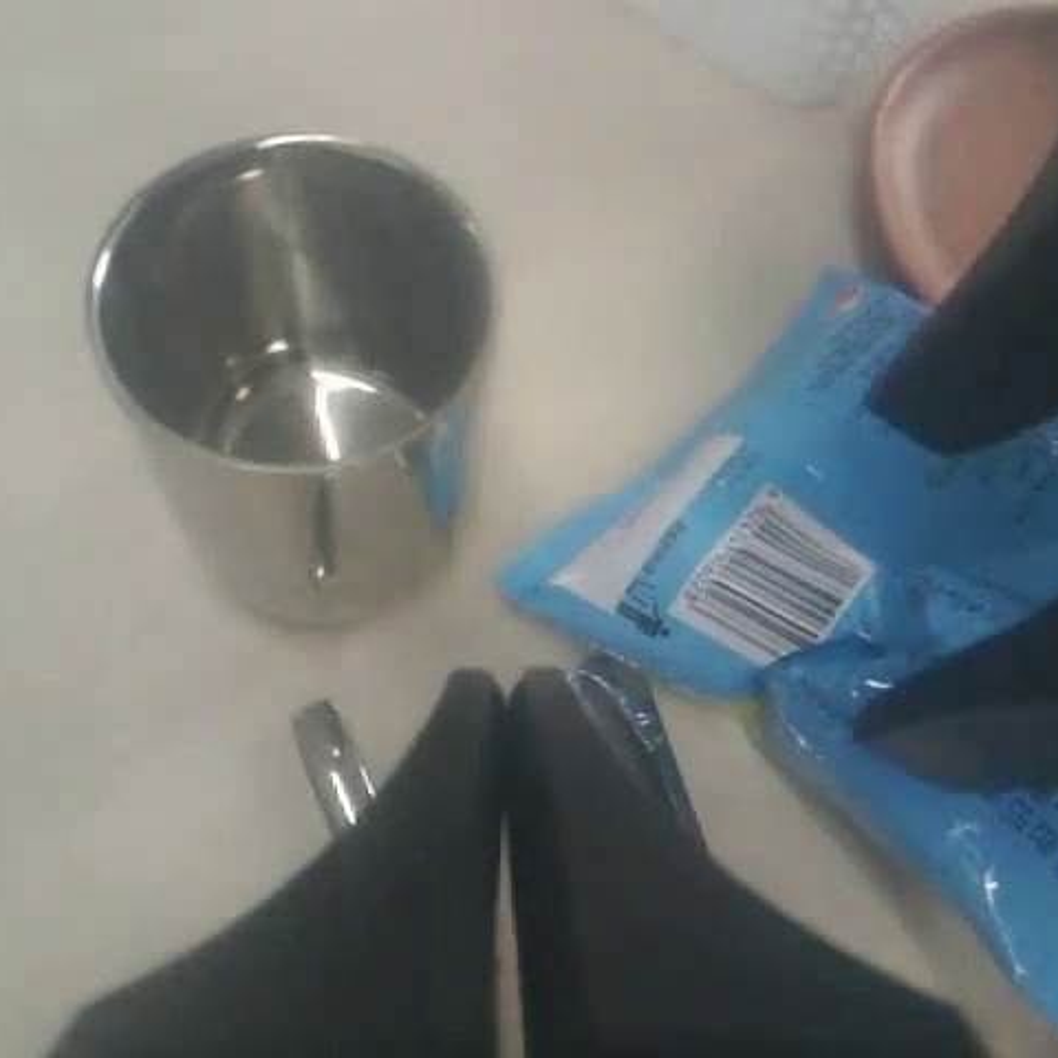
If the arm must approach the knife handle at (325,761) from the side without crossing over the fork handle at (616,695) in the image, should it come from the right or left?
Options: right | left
left
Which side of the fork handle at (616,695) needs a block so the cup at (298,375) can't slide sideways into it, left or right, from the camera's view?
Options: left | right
left
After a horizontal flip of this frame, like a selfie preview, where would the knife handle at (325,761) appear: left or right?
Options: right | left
right
